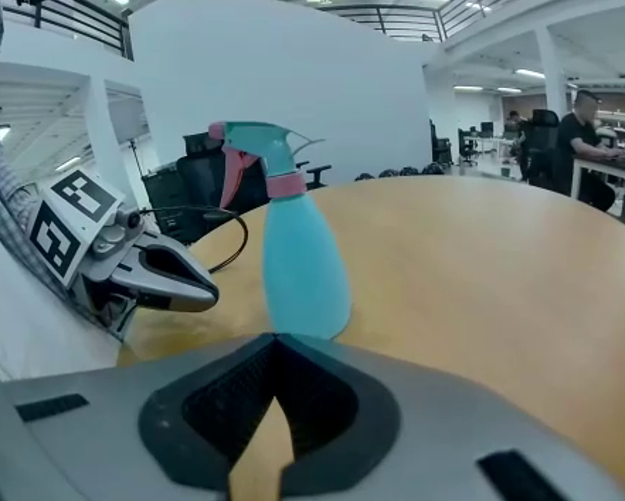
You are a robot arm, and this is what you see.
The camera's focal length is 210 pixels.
Give me the range from the camera to the spot at pixel [167, 158]. Round it.
Answer:
I'd say 1.8m.
Roughly how far is the spot at pixel [299, 115] from the spot at pixel [364, 81] in the actual scene? Round it.
Answer:
0.9m
Could you tell me how far apart the spot at pixel [240, 100] and the spot at pixel [179, 108] really are? Round it.
Answer:
It comes to 0.7m.
At what distance from the camera does the spot at pixel [364, 81] appear? Round it.
Answer:
Looks like 2.1m.
Who's closer to the camera, the spot at pixel [207, 168] or the spot at pixel [240, 100]?
Answer:
That's the spot at pixel [207, 168].
